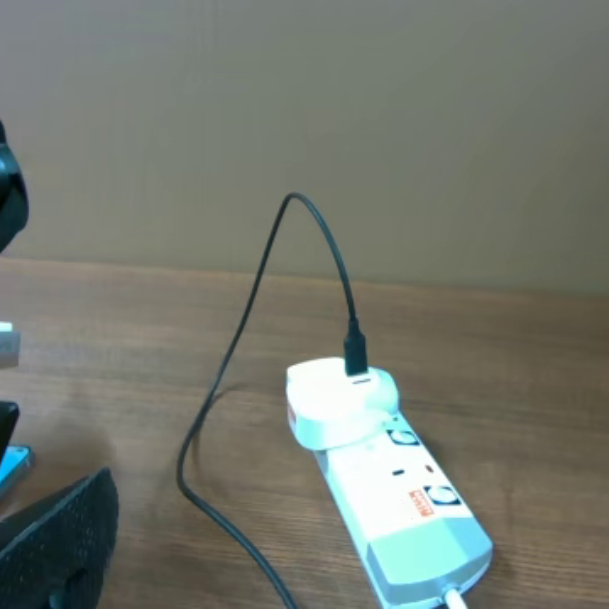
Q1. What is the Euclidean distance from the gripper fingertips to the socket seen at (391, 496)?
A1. About 22.8cm.

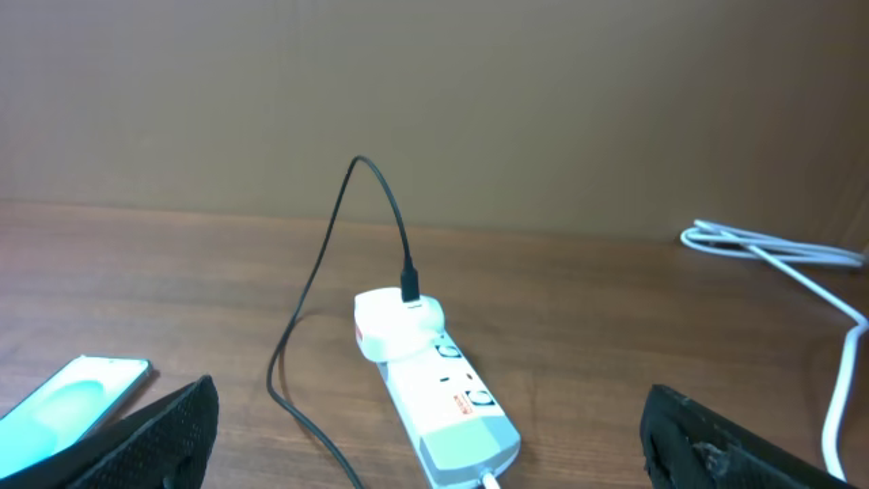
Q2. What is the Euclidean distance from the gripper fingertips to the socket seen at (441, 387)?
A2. About 23.6cm.

